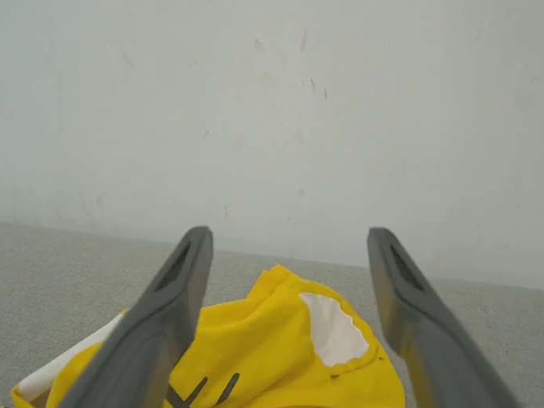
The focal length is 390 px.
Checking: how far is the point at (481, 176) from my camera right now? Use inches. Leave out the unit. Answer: 21.5
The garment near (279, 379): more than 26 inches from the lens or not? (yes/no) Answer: No.
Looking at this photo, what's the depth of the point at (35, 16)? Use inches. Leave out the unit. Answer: 23.8
